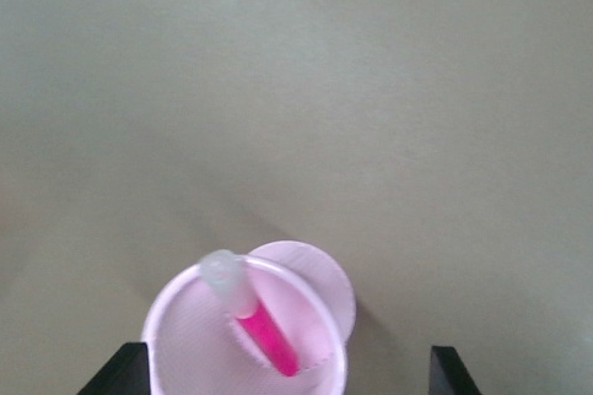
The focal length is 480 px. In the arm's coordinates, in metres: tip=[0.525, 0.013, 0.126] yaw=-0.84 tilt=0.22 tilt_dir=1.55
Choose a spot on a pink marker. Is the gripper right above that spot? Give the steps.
Pink marker: pixel (264, 333)
Spot straight below the gripper: (334, 314)
Error right in the picture ≈ -0.027 m
Error up in the picture ≈ 0.000 m
Picture right, in the arm's axes = (cos(yaw), sin(yaw)) = (cos(-0.84), sin(-0.84)) = (0.667, -0.745)
Picture up, in the arm's axes = (-sin(yaw), cos(yaw)) = (0.745, 0.667)
Move = error right × picture right + error up × picture up = -0.027 × (0.667, -0.745) + 0.000 × (0.745, 0.667) = (-0.018, 0.020) m
Goal = tip + move = (0.525, 0.013) + (-0.018, 0.020) = (0.507, 0.033) m
Distance to move = √((-0.018)² + 0.020²) = 0.027 m
Lined up (within 0.02 m)? 0.027 ≥ 0.02, so no
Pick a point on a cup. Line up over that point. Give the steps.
Cup: pixel (188, 388)
Spot straight below the gripper: (334, 314)
Error right in the picture ≈ -0.063 m
Error up in the picture ≈ -0.025 m
Picture right, in the arm's axes = (cos(yaw), sin(yaw)) = (cos(-0.84), sin(-0.84)) = (0.667, -0.745)
Picture up, in the arm's axes = (-sin(yaw), cos(yaw)) = (0.745, 0.667)
Move = error right × picture right + error up × picture up = -0.063 × (0.667, -0.745) + (-0.025) × (0.745, 0.667) = (-0.061, 0.030) m
Goal = tip + move = (0.525, 0.013) + (-0.061, 0.030) = (0.464, 0.043) m
Distance to move = √((-0.061)² + 0.030²) = 0.068 m
Lined up to begin with (within 0.02 m)? 0.068 ≥ 0.02, so no
